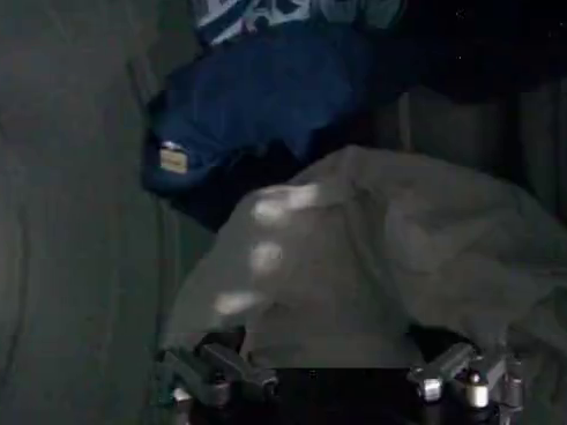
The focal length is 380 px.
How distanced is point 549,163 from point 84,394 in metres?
0.48

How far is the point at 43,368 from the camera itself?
44.5cm

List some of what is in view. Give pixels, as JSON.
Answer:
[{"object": "pale cloth", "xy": [402, 266]}]

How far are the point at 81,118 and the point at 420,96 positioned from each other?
317mm

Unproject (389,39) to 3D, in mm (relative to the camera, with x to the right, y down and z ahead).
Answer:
(61, -99, 215)

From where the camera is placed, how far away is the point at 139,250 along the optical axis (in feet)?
1.25

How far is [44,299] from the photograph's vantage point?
0.43 meters

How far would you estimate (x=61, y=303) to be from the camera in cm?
42.4

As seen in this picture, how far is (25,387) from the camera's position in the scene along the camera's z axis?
0.46 m

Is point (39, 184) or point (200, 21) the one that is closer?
point (200, 21)

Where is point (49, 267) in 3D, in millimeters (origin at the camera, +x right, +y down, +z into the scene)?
(-252, 59, 426)

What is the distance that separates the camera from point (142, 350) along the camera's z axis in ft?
1.28

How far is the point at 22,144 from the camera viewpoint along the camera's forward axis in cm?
41.9

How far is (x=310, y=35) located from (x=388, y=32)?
1.77 inches

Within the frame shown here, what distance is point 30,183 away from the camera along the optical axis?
0.42 meters

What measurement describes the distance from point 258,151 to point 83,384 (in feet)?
1.14

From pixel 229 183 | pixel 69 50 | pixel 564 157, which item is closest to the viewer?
pixel 564 157
